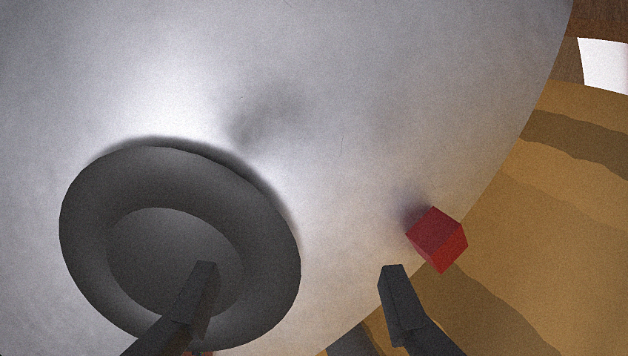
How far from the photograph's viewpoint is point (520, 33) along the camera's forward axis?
0.662 ft

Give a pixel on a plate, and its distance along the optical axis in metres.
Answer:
[161, 235], 0.159 metres

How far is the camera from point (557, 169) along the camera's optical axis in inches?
15.14

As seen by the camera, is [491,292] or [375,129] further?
[491,292]

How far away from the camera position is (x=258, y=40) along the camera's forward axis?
0.140m

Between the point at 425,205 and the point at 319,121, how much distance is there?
0.472 ft

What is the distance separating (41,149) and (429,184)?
35.6cm

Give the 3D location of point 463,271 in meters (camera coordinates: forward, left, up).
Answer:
(0.455, -0.340, -0.214)

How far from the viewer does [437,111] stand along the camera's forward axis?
0.650 ft

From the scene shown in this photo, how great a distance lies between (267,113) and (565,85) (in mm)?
927

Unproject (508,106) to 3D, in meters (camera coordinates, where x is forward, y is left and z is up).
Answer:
(0.230, -0.246, 0.090)

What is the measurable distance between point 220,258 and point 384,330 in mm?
504

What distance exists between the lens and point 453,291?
0.442 meters

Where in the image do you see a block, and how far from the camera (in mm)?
(438, 239), 204 mm

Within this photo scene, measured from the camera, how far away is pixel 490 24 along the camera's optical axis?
18.4cm

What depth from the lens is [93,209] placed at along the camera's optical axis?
129 mm

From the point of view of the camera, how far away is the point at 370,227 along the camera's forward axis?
0.218 metres

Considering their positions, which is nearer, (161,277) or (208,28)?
(208,28)

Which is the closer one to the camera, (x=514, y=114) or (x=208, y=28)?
(x=208, y=28)
